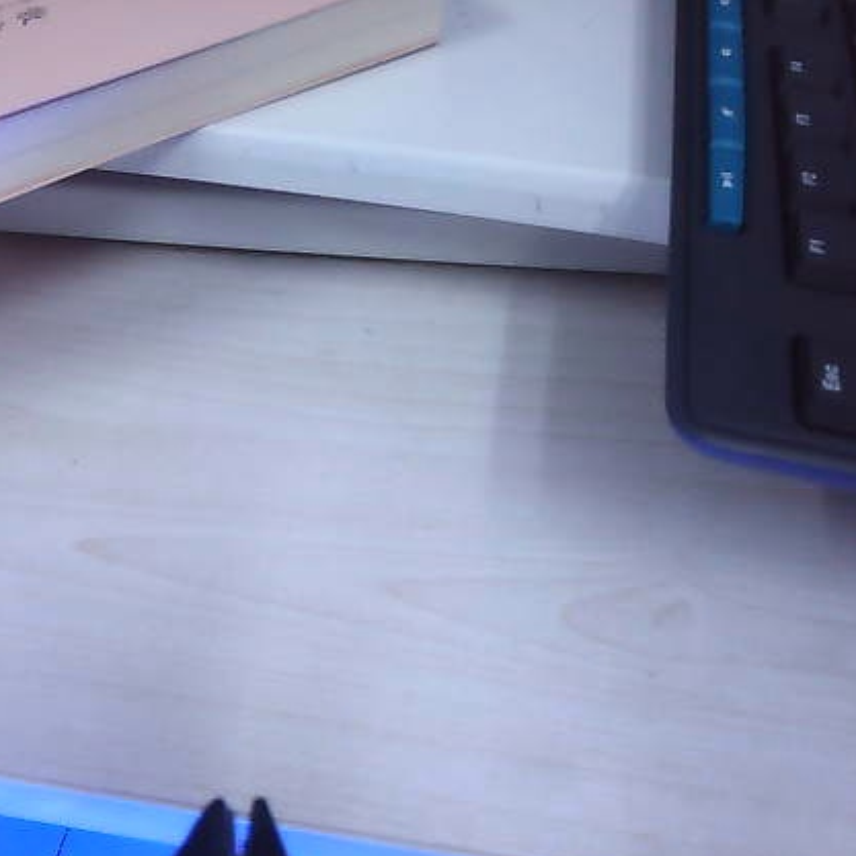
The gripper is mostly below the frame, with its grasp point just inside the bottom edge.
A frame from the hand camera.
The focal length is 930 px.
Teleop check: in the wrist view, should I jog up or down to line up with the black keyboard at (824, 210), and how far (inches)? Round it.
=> 1 inch up.
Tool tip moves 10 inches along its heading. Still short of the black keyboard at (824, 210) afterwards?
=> No.
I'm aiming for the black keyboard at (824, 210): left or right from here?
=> Right.
